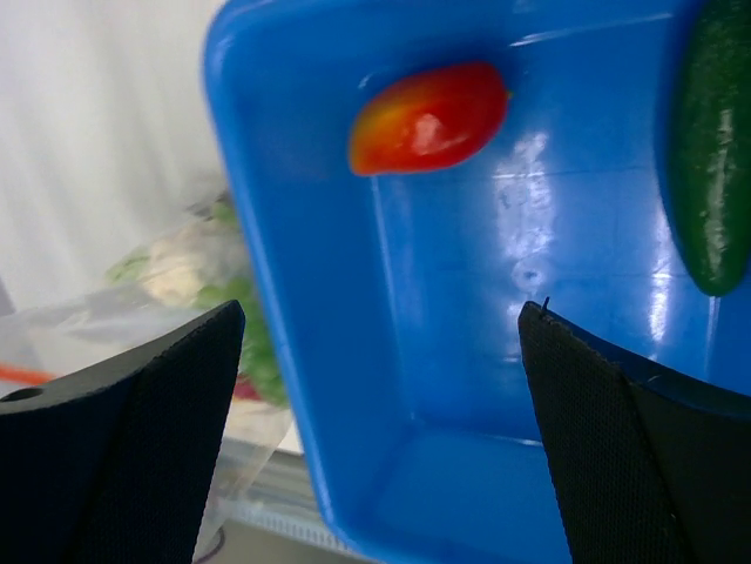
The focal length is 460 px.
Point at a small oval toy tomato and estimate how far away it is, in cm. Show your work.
Pixel: (434, 118)
Opposite edges: (416, 74), (438, 168)
Apparent span = √((438 − 416)² + (168 − 74)²) = 97 px
Actual span ≈ 6.1 cm
Depth = focal length × actual span ÷ apparent span = 460 × 6.1 ÷ 97 = 28.9 cm
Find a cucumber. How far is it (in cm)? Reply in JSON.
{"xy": [708, 170], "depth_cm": 24.9}
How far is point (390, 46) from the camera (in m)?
0.301
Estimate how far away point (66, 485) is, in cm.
6.4
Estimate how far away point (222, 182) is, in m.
0.419
